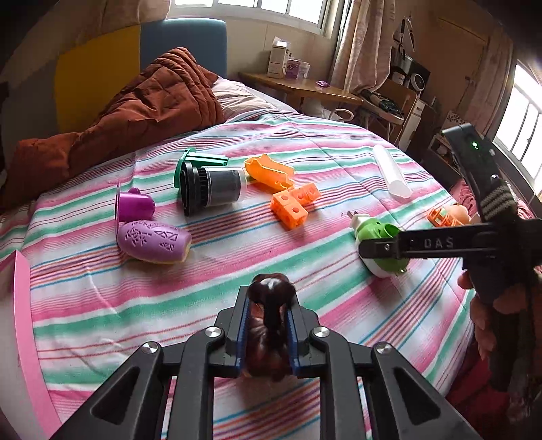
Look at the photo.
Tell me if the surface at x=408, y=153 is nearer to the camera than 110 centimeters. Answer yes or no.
no
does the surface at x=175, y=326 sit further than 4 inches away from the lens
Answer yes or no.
yes
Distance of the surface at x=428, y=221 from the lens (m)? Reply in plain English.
The surface at x=428, y=221 appears at a camera distance of 0.281 meters.
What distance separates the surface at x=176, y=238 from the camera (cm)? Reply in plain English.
The distance between the lens and the surface at x=176, y=238 is 16.4 centimeters.
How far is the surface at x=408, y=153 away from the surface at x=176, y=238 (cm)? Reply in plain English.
In the real scene, the surface at x=408, y=153 and the surface at x=176, y=238 are separated by 255.6 centimeters, point to point.
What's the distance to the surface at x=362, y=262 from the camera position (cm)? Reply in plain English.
From the lens, the surface at x=362, y=262 is about 20.3 centimeters away.
